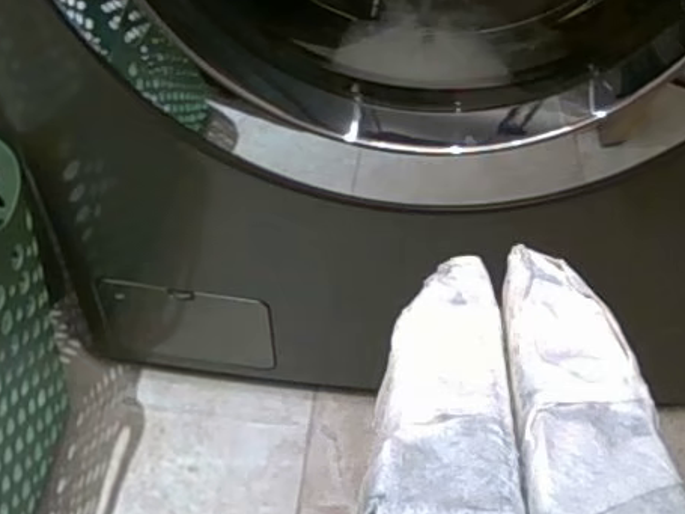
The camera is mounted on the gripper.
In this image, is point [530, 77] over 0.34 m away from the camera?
Yep

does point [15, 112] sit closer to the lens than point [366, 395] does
Yep

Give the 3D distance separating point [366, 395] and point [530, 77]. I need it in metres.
0.433

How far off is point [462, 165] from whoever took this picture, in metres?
0.706

